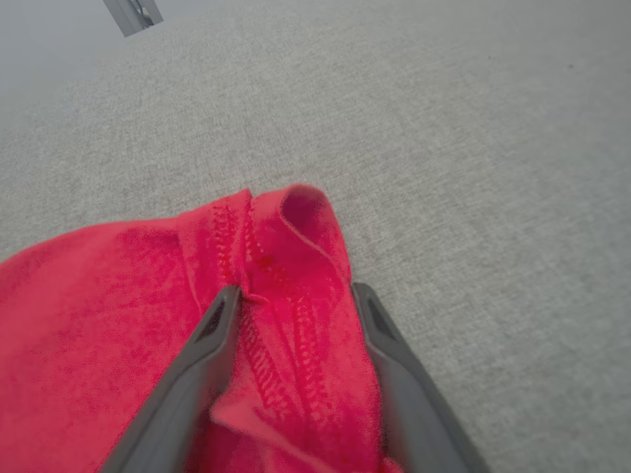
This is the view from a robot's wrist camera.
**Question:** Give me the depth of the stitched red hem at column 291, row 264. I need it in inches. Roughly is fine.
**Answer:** 4 in

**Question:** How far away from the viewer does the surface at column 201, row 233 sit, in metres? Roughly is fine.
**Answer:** 0.10 m

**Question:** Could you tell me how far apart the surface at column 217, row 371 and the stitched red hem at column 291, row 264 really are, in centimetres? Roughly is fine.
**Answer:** 4 cm

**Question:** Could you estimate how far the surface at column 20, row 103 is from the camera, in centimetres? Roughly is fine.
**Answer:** 23 cm

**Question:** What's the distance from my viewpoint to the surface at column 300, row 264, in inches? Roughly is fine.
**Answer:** 4 in

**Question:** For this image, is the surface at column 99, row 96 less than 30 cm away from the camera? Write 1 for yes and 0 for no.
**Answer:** 1

